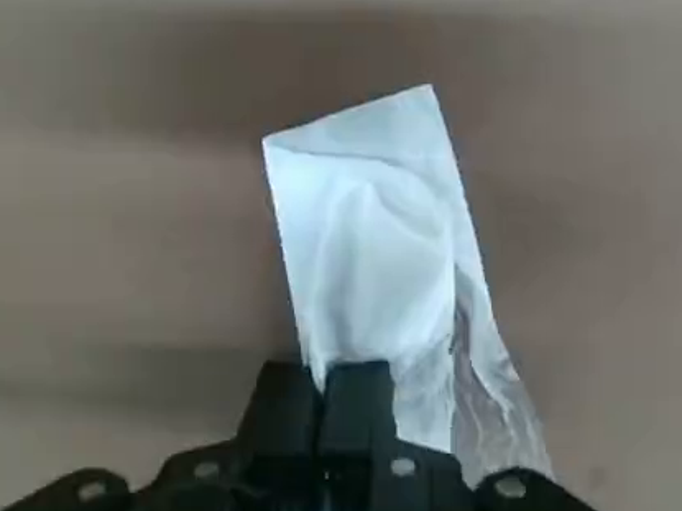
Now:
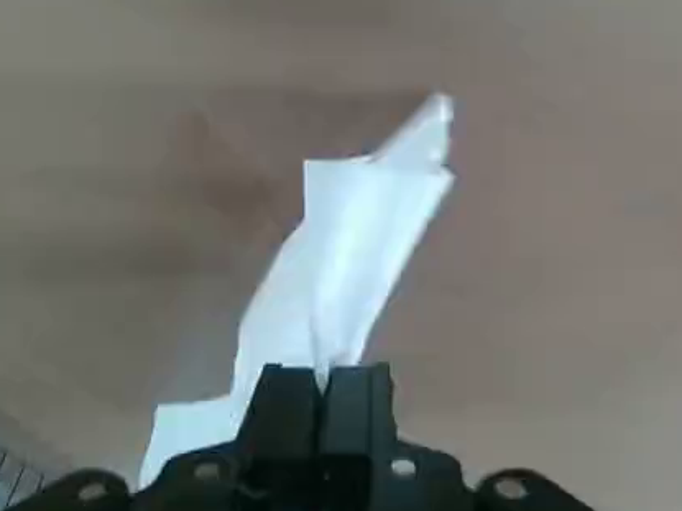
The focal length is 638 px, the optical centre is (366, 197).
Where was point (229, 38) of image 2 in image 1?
[512, 165]
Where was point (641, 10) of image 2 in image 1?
out of view
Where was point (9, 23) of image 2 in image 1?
[144, 142]
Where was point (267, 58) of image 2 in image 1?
[570, 197]
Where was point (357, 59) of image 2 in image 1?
out of view
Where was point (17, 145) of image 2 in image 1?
[136, 336]
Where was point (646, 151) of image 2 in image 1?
out of view
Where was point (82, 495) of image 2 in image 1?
on the gripper
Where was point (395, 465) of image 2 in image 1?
on the gripper
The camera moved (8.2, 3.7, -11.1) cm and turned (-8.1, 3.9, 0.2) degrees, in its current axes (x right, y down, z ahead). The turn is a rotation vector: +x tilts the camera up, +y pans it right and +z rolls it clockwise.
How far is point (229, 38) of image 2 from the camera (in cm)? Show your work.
In image 1: (512, 165)
Lens distortion: small
With the camera's turn undone = (512, 165) rotated by (8.1, -3.9, -0.2) degrees = (469, 74)
Parallax in x = 469 - 229 = 240 px
Pixels from centre = 469 - 366 = 103 px
Depth = (focal length * move right - pixels from centre * move ahead) / parallax = (638 * 8.2 - 103 * (-11.1)) / 240 = (5231.6 - (-1143.3)) / 240 = 6374.9 / 240 = 26.6 cm
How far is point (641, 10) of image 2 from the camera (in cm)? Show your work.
In image 1: out of view, so can't triangulate
Depth ≈ 27.1 cm
